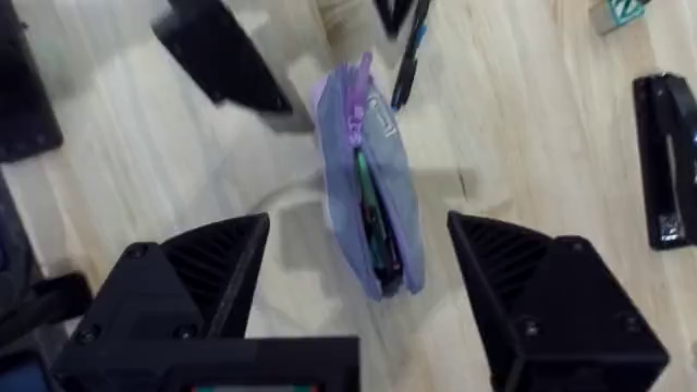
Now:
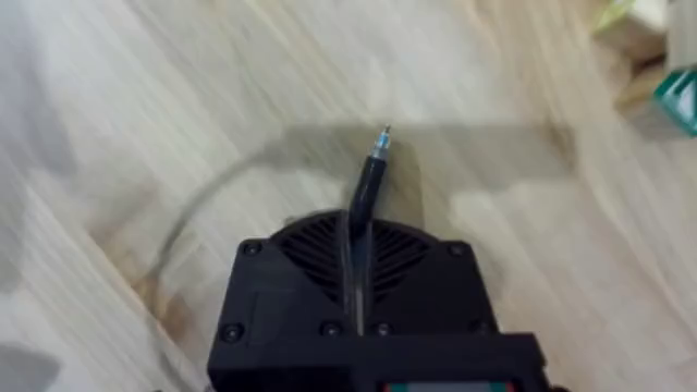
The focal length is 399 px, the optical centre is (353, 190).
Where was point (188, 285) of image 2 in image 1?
[347, 19]
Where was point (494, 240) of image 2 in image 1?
[507, 54]
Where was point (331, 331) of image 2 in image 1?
on the gripper
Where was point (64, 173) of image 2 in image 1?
out of view
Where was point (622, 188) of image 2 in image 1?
[579, 52]
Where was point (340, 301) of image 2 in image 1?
on the gripper
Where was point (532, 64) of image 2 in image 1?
out of view
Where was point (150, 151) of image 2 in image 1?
out of view
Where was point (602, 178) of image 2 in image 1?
[571, 43]
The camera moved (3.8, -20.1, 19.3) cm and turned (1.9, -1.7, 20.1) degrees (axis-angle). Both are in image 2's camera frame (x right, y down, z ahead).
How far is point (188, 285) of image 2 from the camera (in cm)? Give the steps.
Match in image 1: (347, 19)
Lens distortion: small
Without the rotation = (347, 19) rotated by (-1.9, 1.7, -20.1) degrees = (303, 45)
Parallax in y = 45 - 285 = -240 px
Pixels from centre = 45 - 190 = -145 px
Depth = (focal length * move down - pixels from centre * move ahead) / parallax = (399 * (-20.1) - (-145) * 19.3) / (-240) = (-8019.9 - (-2798.5)) / (-240) = -5221.4 / (-240) = 21.8 cm
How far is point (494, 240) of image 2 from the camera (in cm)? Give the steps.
Match in image 1: (507, 54)
Lens distortion: small
Without the rotation = (507, 54) rotated by (-1.9, 1.7, -20.1) degrees = (464, 21)
Parallax in y = 21 - 240 = -219 px
Pixels from centre = 21 - 190 = -169 px
Depth = (focal length * move down - pixels from centre * move ahead) / parallax = (399 * (-20.1) - (-169) * 19.3) / (-219) = (-8019.9 - (-3261.7)) / (-219) = -4758.2 / (-219) = 21.7 cm
